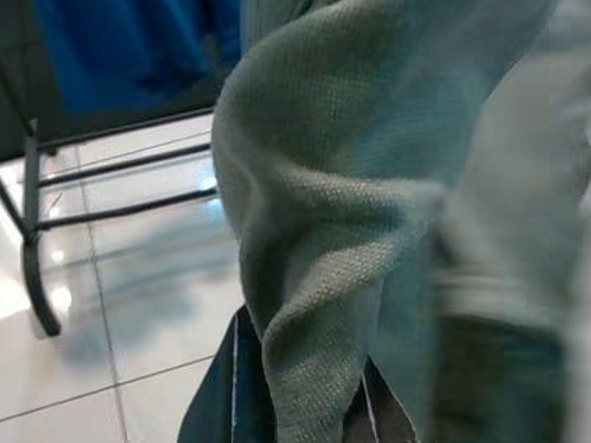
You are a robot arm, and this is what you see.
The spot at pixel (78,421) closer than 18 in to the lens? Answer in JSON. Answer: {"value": false}
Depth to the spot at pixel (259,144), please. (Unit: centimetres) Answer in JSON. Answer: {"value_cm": 7.4}
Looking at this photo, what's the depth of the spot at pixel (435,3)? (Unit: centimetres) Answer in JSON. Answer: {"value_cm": 7.3}
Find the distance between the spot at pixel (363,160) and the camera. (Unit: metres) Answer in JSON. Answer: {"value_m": 0.076}
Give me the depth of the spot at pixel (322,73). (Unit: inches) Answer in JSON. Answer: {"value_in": 2.8}
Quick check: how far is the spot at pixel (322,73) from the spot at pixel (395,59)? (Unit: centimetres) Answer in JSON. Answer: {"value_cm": 1.0}
